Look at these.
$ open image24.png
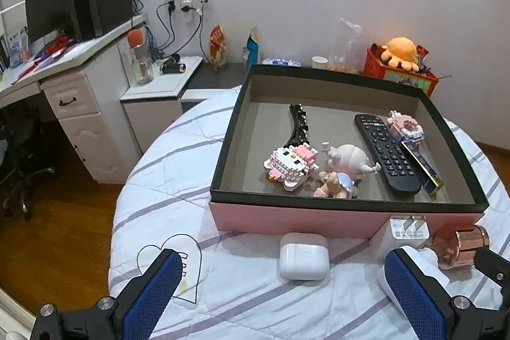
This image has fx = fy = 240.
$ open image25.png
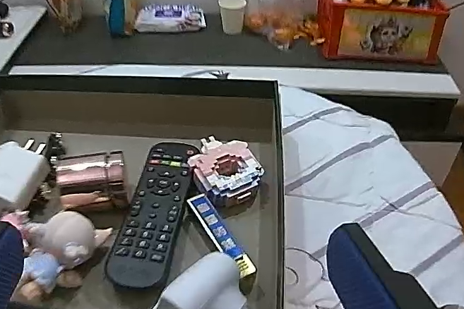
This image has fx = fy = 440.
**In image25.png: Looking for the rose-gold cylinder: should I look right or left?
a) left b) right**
a) left

